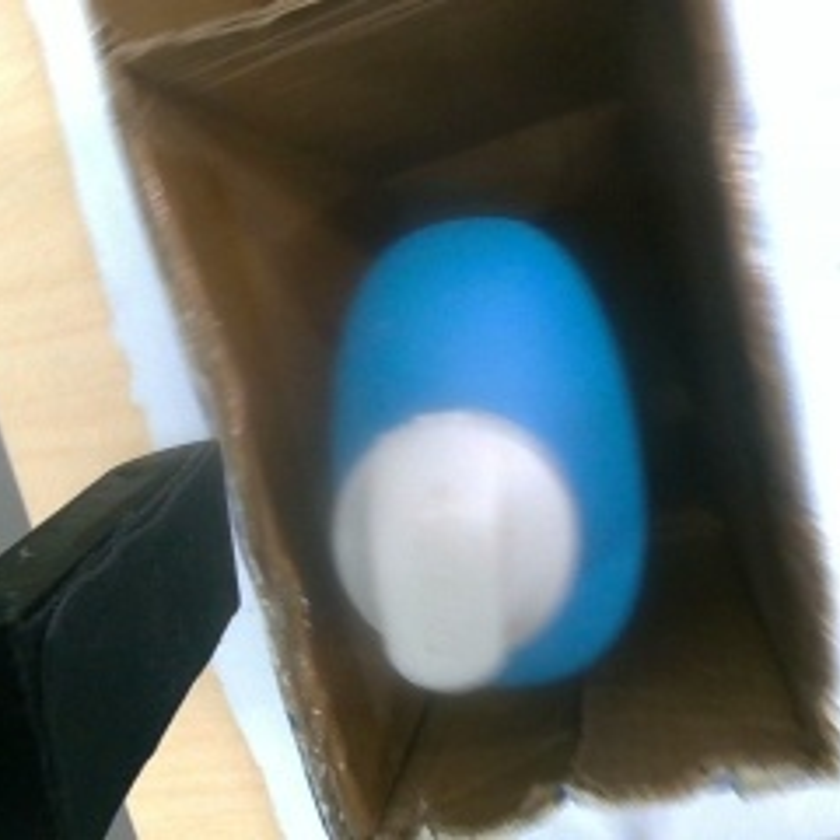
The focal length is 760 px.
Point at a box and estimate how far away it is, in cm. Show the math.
Pixel: (239, 351)
Edge pixels: (217, 436), (775, 331)
Size in the image = √((775 - 217)² + (436 - 331)²) = 568 px
Physical size ≈ 9.6 cm
Distance = focal length × physical size / size in the image = 760 × 9.6 / 568 = 12.8 cm
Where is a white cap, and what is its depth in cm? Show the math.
Pixel: (453, 540)
Edge pixels: (388, 431), (524, 642)
Size in the image = √((524 - 388)² + (642 - 431)²) = 251 px
Physical size ≈ 3.4 cm
Distance = focal length × physical size / size in the image = 760 × 3.4 / 251 = 10.3 cm
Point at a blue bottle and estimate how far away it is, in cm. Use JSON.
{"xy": [488, 421], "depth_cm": 10.1}
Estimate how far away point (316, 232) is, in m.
0.198
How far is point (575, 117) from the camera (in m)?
0.261
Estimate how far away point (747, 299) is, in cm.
11.8
